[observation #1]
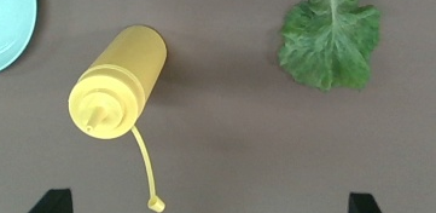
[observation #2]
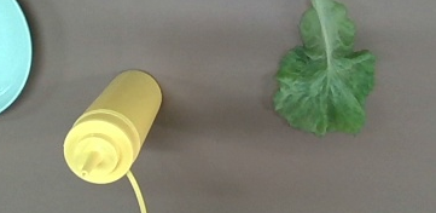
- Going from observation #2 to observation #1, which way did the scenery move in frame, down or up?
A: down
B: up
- B
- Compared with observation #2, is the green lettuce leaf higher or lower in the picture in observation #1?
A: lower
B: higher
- B
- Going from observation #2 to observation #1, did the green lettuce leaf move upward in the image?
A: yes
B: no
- A
